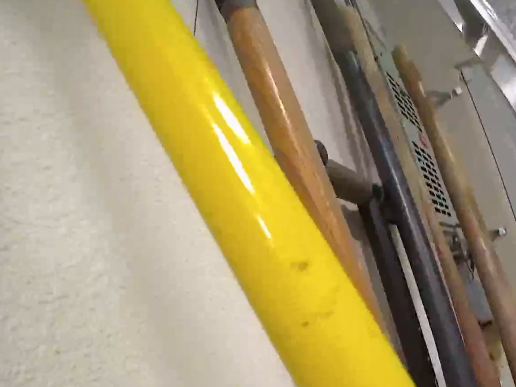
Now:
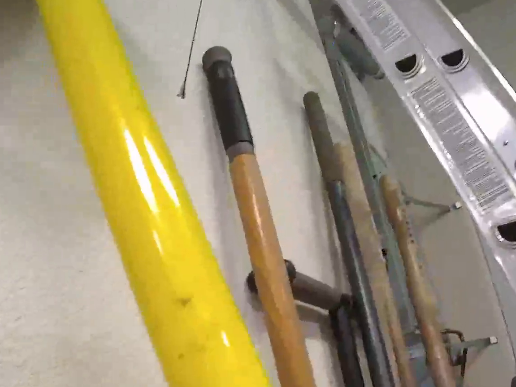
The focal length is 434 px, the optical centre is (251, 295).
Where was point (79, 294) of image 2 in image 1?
[46, 201]
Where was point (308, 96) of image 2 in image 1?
out of view
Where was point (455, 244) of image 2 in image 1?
[457, 132]
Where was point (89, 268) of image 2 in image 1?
[56, 163]
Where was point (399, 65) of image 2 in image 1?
out of view
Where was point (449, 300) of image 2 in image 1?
hidden
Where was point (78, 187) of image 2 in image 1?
[24, 51]
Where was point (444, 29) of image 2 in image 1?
out of view
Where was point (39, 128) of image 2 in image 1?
out of view
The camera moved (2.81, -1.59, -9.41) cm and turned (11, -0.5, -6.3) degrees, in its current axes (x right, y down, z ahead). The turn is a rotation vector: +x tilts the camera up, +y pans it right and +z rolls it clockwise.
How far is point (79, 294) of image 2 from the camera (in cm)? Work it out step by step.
In image 1: (46, 201)
Lens distortion: too large to triangulate
Depth ~ 30.8 cm
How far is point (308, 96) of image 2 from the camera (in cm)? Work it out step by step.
In image 1: out of view, so can't triangulate
Depth ~ 83.7 cm
